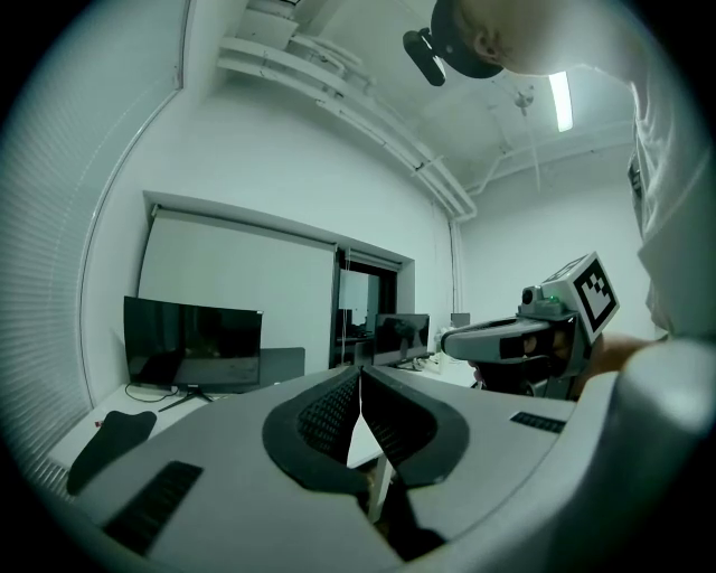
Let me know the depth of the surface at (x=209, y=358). about 583 mm
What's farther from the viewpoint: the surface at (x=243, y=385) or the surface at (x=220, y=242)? the surface at (x=220, y=242)
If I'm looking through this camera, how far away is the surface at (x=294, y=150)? about 1076 mm
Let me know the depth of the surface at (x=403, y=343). about 1314 mm
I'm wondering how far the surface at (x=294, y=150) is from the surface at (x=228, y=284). about 1125 mm
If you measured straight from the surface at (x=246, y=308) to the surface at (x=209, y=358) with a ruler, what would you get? about 432 mm
